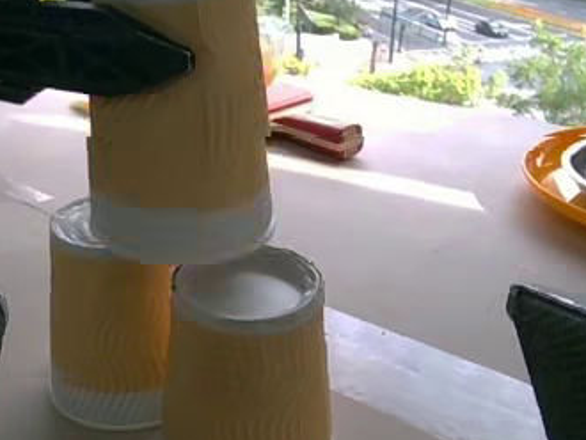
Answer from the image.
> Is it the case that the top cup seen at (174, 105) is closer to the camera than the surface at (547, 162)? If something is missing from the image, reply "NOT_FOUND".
yes
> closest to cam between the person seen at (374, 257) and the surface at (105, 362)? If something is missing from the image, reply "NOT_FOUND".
NOT_FOUND
